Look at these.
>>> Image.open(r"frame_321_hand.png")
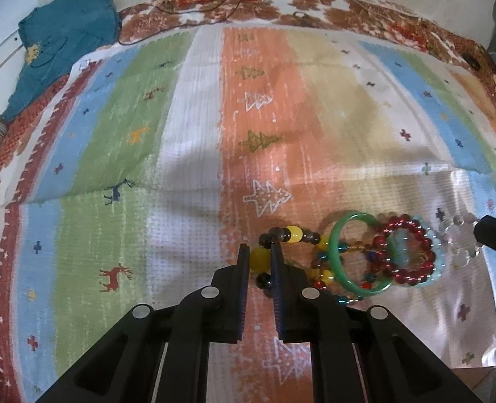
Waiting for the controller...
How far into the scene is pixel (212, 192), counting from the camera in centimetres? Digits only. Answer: 19.6
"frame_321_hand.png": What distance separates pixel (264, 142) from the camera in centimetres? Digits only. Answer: 22.1
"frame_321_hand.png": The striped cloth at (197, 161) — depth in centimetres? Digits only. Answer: 21.0
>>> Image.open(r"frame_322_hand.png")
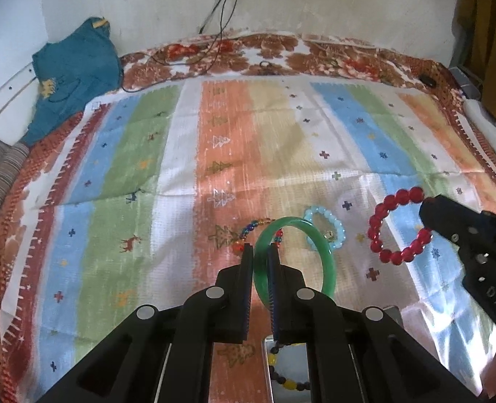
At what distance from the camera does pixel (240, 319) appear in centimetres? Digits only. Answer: 6.8
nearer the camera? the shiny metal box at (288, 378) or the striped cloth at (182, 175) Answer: shiny metal box
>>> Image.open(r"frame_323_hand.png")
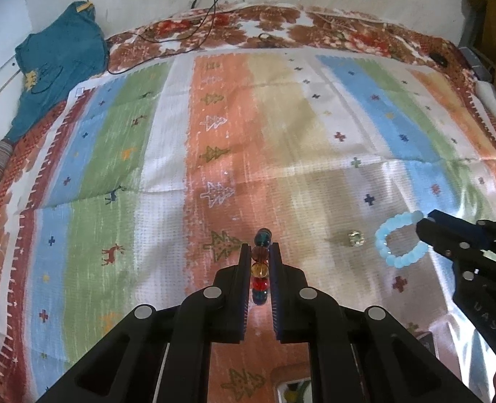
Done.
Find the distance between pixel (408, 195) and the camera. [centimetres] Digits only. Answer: 25.4
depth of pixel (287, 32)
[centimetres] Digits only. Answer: 53.9
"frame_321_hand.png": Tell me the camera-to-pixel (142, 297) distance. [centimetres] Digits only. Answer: 15.1
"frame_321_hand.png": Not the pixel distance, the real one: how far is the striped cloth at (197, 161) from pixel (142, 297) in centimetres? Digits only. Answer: 13.4
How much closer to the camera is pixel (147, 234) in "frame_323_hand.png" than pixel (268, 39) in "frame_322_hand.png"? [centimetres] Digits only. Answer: 45.6
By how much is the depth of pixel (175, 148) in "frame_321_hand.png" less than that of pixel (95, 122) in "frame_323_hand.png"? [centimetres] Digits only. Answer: 14.8
